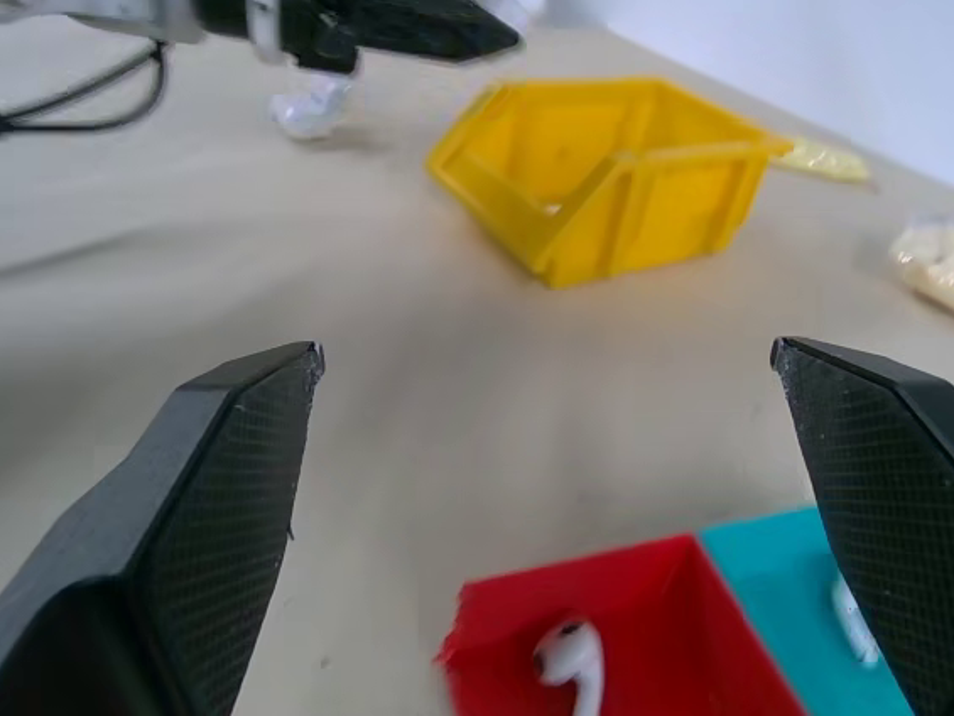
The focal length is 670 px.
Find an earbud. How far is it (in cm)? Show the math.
Position in the image: (568, 659)
Edge pixels: (539, 668), (603, 668)
Apparent span = 603 - 539 = 64 px
Real span: about 1.8 cm
Distance from the camera = focal length * real span / apparent span = 670 * 1.8 / 64 = 18.8 cm
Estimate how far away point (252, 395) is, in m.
0.077
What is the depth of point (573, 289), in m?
0.392
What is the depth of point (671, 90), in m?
0.467
